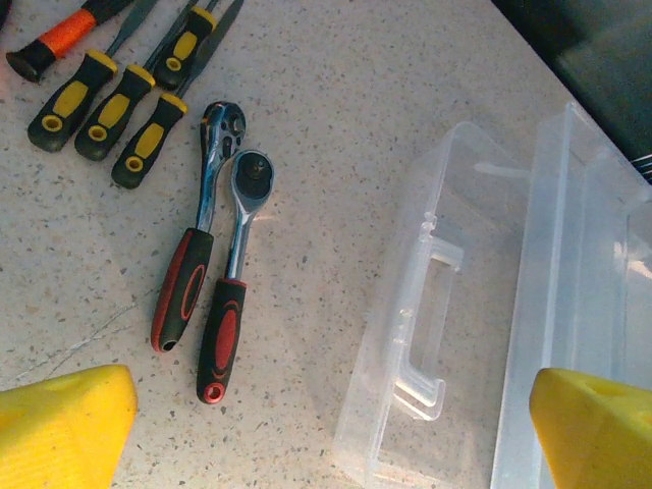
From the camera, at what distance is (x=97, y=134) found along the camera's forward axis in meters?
0.203

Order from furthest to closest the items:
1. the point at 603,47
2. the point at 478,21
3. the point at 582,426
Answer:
the point at 603,47 > the point at 478,21 > the point at 582,426

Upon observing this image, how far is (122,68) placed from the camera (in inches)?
8.95

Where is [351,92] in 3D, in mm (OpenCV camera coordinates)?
(21, -123, 320)

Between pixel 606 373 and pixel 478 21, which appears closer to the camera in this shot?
pixel 606 373

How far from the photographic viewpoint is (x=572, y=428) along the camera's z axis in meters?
0.079

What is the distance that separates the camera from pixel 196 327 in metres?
0.224

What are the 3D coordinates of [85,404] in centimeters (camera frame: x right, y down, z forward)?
(-4.7, 3.1, 7.6)

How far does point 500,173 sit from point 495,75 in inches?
4.82

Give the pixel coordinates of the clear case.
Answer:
(428, 307)

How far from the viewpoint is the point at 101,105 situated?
20.5cm

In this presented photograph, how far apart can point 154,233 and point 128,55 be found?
0.352 feet

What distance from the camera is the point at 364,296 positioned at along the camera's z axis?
289 millimetres

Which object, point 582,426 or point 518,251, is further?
point 518,251

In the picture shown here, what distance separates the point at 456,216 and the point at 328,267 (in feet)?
0.488

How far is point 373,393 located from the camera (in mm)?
278

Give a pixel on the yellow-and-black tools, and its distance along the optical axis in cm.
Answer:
(111,110), 20.6 cm

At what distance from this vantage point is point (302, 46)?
301 millimetres

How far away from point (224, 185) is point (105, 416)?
181mm
